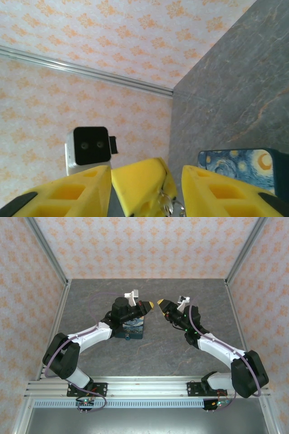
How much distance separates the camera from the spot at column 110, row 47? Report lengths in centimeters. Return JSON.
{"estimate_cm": 66.5}
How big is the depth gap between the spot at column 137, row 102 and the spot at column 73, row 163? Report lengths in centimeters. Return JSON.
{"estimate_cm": 66.9}
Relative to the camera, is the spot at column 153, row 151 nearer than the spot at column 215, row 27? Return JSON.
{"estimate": false}
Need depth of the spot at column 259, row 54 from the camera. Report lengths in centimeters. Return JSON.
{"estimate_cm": 36.5}
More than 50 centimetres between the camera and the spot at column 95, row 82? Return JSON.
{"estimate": true}
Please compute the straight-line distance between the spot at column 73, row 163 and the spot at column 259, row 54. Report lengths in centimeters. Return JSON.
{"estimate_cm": 39.9}
